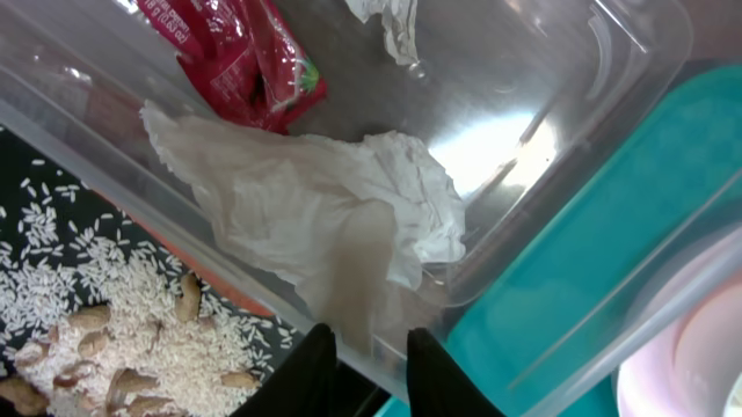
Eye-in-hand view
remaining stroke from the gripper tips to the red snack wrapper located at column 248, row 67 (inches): 4.1
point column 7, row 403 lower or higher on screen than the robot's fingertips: lower
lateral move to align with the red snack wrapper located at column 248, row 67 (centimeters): 5.3 to the left
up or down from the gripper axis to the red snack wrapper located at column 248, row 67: up
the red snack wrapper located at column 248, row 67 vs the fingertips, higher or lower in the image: higher
